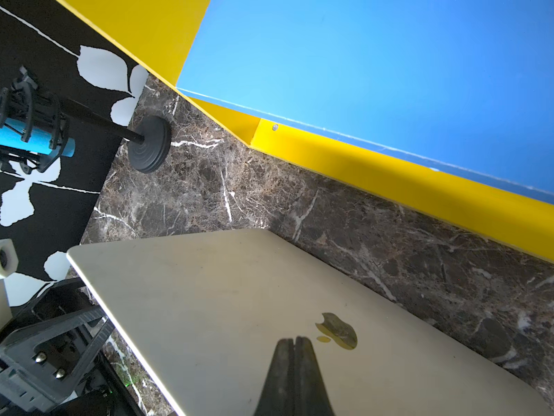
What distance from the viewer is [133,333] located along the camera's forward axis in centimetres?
9.5

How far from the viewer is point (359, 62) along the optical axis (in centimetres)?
15.8

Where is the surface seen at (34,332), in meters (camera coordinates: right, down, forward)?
(-0.195, 0.094, 0.197)

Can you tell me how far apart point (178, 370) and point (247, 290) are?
2.78 inches

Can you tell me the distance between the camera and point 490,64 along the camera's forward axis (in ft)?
0.399

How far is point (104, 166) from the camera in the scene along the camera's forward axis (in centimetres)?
56.0

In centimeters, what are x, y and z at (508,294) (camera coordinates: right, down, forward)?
(21.6, 7.5, 20.1)

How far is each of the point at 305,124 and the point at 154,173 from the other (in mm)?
399

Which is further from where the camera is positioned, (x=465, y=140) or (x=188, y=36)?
(x=188, y=36)

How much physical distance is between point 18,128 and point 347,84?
1.201 ft

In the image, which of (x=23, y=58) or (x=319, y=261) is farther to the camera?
(x=23, y=58)

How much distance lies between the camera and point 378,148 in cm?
14.5

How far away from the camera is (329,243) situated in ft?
0.944

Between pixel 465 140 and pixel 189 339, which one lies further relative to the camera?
pixel 465 140

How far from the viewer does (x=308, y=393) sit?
0.063m

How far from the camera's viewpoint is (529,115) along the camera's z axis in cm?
11.0

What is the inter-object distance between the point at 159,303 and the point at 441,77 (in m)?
0.193

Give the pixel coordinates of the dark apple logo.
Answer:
[337,331]
